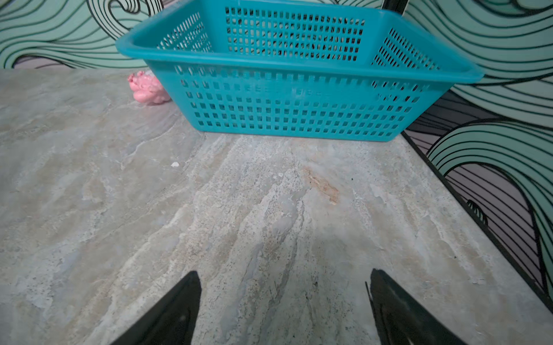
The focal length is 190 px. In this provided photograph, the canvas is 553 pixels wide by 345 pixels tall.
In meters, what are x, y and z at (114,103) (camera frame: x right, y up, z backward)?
(-0.257, 0.095, -0.295)

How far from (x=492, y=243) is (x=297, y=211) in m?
0.194

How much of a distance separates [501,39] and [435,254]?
0.842ft

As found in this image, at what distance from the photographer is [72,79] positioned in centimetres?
33.0

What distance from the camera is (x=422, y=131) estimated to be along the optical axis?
1.152 ft

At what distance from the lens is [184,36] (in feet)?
0.885

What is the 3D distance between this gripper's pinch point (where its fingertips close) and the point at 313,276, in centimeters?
7.7

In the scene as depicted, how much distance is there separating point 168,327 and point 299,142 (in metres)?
0.222

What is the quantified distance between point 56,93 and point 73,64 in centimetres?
11.6

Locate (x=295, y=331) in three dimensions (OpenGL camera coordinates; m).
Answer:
(0.008, -0.106, -0.136)

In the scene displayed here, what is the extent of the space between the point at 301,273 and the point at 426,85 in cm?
20.6

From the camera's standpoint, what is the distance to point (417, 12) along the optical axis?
1.116ft

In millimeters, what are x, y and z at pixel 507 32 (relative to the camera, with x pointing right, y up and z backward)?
(262, 152, -226)

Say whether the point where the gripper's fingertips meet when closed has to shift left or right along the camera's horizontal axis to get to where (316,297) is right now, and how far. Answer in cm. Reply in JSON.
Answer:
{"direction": "right", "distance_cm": 2.6}

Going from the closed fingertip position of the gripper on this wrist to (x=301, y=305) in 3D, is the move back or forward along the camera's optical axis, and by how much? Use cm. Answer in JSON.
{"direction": "forward", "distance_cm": 5.2}

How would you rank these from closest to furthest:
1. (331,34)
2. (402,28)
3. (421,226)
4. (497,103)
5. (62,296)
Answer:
1. (62,296)
2. (421,226)
3. (497,103)
4. (402,28)
5. (331,34)

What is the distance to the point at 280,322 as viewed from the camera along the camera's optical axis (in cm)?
13.9

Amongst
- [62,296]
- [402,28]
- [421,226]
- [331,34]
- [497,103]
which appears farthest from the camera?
[331,34]

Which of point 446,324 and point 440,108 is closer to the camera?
point 446,324

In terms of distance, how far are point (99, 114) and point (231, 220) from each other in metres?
0.259

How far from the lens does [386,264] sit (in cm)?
17.0

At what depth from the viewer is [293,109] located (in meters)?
0.222

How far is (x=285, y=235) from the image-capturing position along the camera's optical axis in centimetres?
18.0

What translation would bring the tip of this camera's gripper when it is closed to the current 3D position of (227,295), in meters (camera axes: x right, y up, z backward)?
(-0.041, -0.039, -0.052)

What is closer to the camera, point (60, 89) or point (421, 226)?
point (421, 226)

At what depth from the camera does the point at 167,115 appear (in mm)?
283
